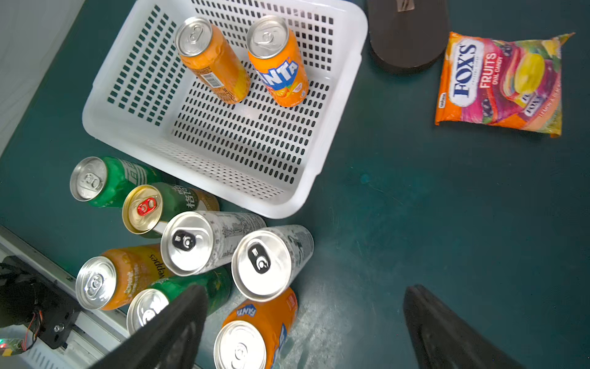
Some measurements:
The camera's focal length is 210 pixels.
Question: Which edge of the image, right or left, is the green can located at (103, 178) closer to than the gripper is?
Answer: left

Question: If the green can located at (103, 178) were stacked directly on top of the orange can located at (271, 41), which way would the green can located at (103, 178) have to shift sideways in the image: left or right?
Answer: right

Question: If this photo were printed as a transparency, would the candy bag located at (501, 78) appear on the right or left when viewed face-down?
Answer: left

